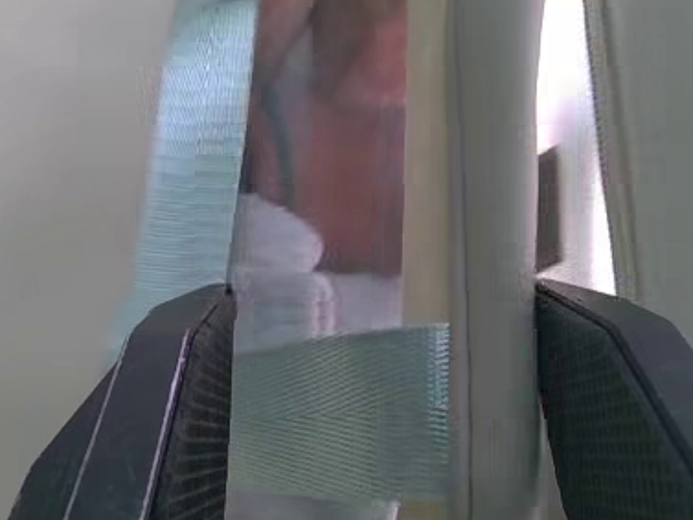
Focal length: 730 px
The camera is separated from point [436, 441] by 0.088m.
The direct distance between point [195, 298] and point [567, 434] works out to 0.048m.
The image puts point [113, 373] at a depth of 0.072m.
Point [533, 282] sits 0.096m from the camera.
